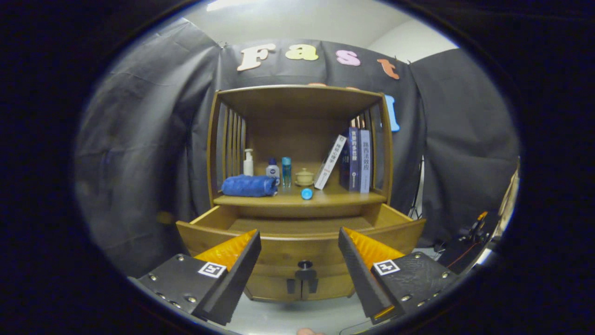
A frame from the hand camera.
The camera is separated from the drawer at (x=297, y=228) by 47.2 centimeters.
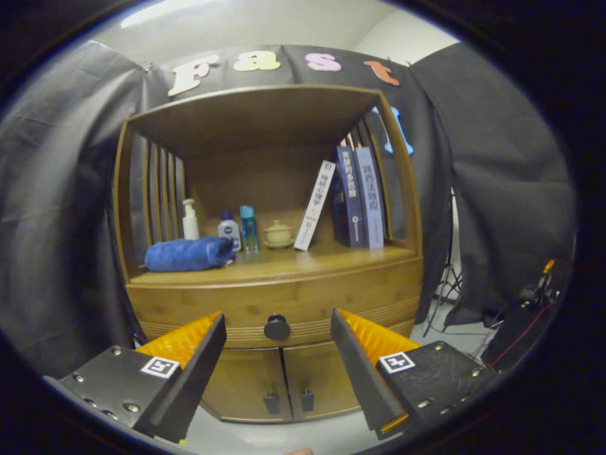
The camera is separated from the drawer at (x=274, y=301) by 28.7 centimeters.
